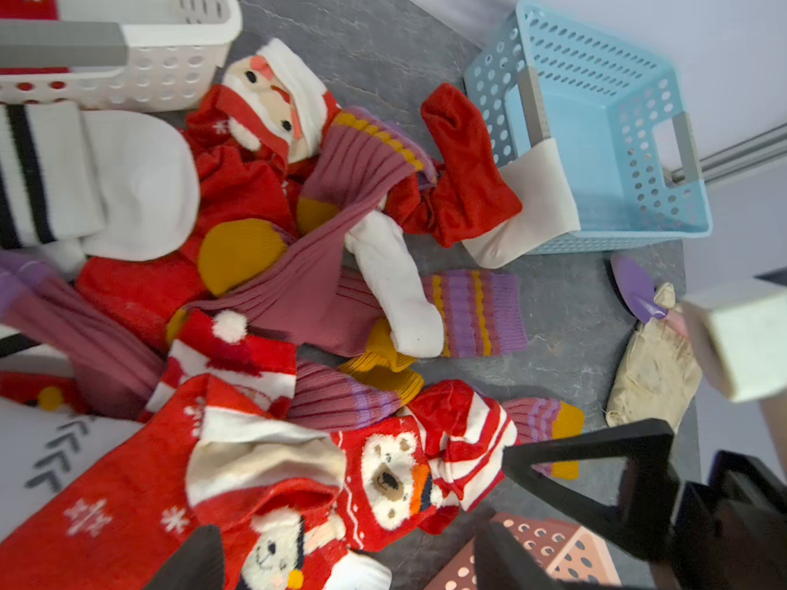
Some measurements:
Does the direction the gripper faces take it within 2 inches of the Santa sock at (213, 348)? -> No.
Give the horizontal offset in the image from the fingertips to the white basket at (147, 65). [inches] No need to be exact. -> left 4
How far ahead of the fingertips is the white basket at (147, 65), measured along the gripper's pointing direction, in inches? No need to be exact. Digits only. -> 7
Quick check: fingertips to the Santa sock at (213, 348), along the approach axis, how far, in inches? No need to be exact. Digits only. -> 6
